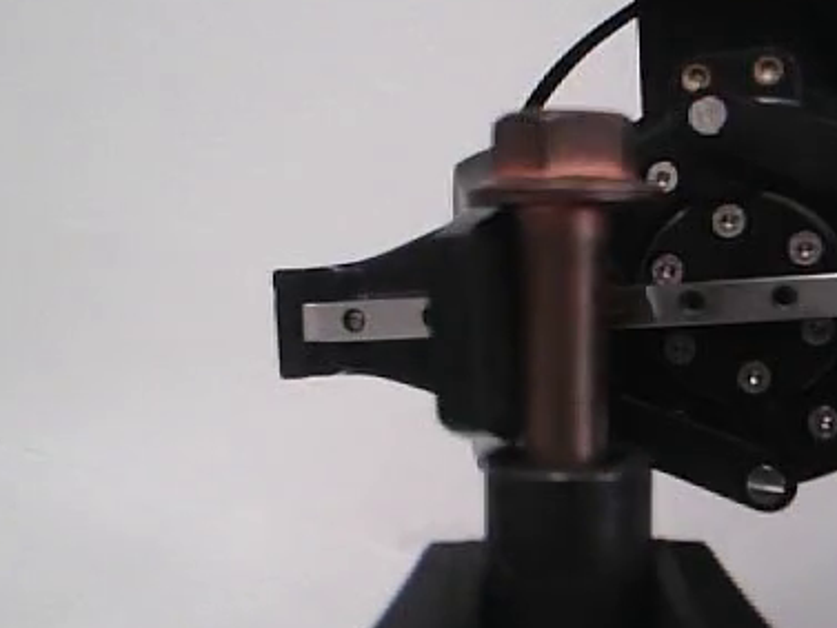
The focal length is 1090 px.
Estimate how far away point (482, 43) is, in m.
0.68
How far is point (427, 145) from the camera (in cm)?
69.8
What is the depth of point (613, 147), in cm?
11.0
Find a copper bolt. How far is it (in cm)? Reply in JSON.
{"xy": [562, 165], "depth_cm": 10.8}
